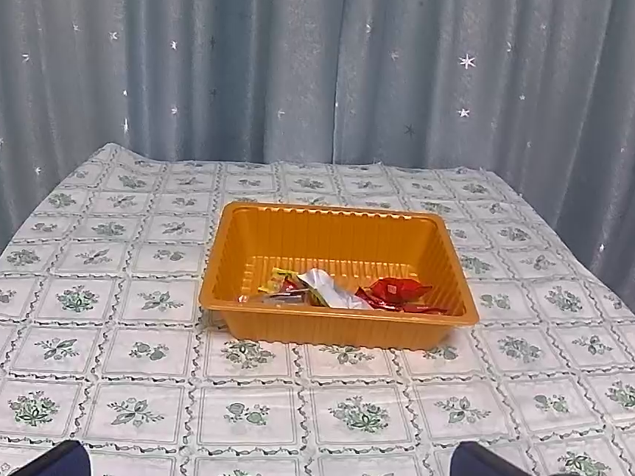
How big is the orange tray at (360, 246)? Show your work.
Real size ≈ 27.2 cm
Opposite edges: (206, 269), (465, 283)
Apparent size = √((465 − 206)² + (283 − 269)²) = 259 px
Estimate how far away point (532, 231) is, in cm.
79.0
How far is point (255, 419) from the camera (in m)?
0.481
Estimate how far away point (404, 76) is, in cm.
96.3
